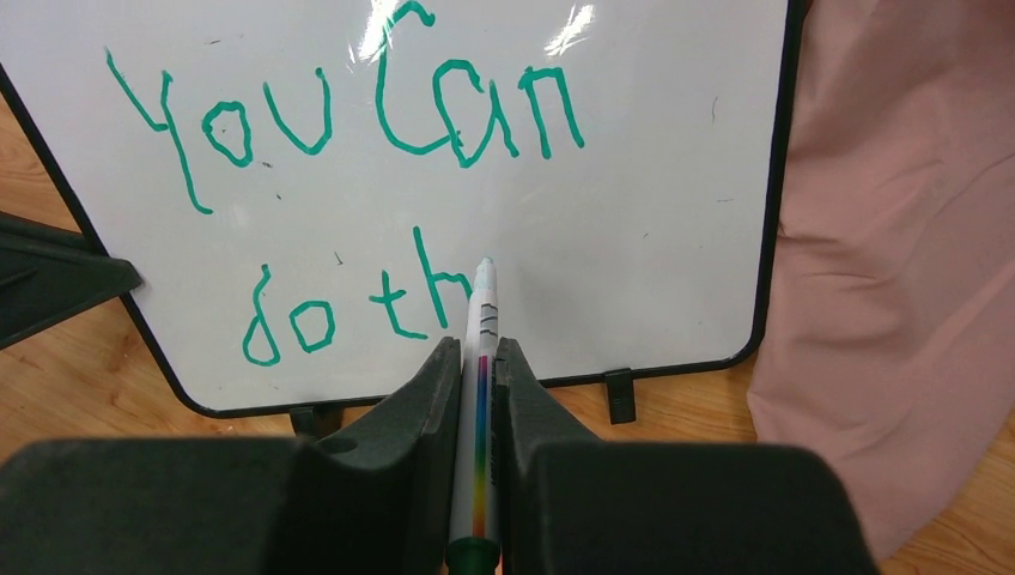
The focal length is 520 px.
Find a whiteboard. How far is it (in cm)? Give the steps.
Location: (290, 162)
Opposite edges: (72, 207), (776, 207)
Apparent size = 776 - 72 = 704 px
Actual size ≈ 29.8 cm
Depth = focal length × actual size / apparent size = 520 × 29.8 / 704 = 22.0 cm
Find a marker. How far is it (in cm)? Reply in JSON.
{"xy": [474, 536], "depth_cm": 8.5}
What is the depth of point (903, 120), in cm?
21.1
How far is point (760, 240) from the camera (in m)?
0.216
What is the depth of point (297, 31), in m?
0.185
